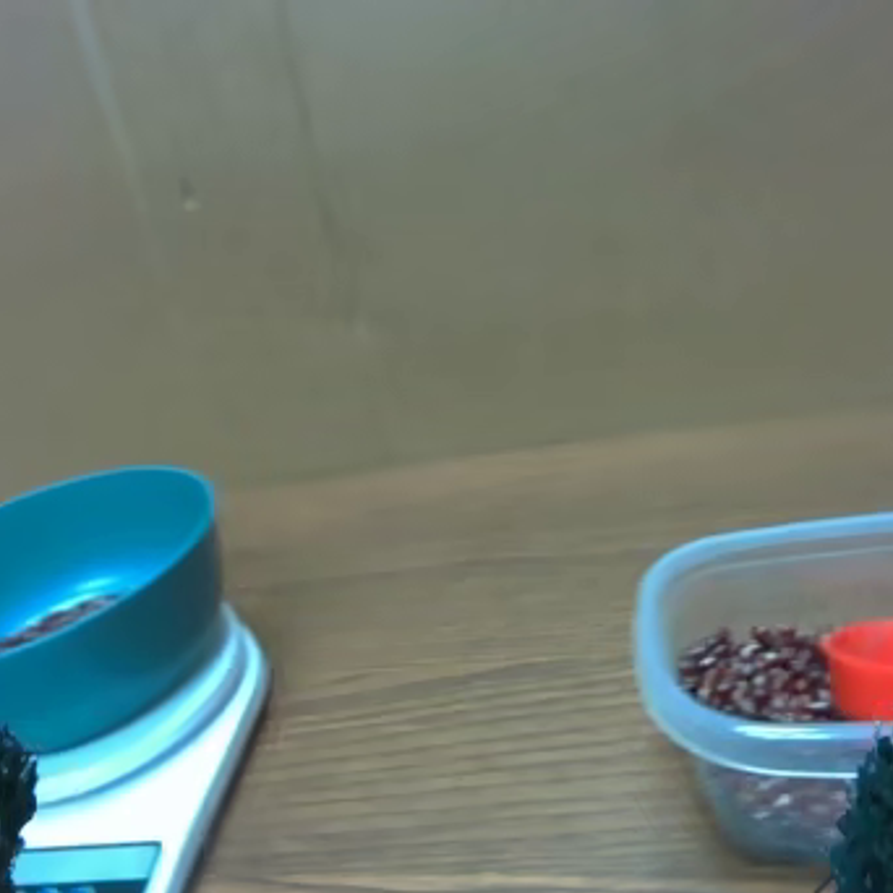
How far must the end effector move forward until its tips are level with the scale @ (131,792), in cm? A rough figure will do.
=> Roughly 19 centimeters ahead of the tips.
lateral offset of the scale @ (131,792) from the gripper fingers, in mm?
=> From here, 131 millimeters left.
